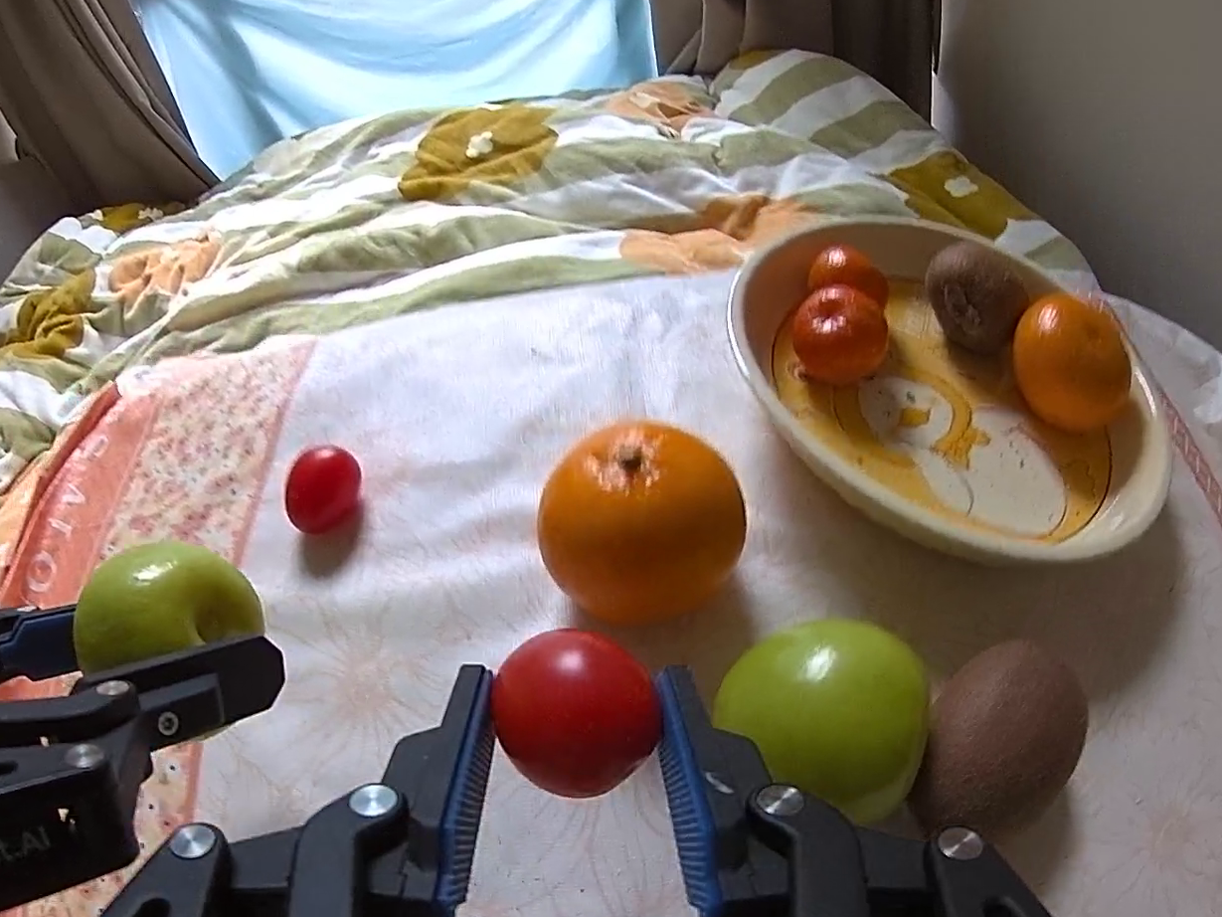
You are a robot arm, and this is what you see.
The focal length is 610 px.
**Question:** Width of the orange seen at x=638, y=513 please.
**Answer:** About 5.8 cm.

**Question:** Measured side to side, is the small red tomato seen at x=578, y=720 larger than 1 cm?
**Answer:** Yes.

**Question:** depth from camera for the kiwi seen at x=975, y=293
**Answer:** About 20.0 cm.

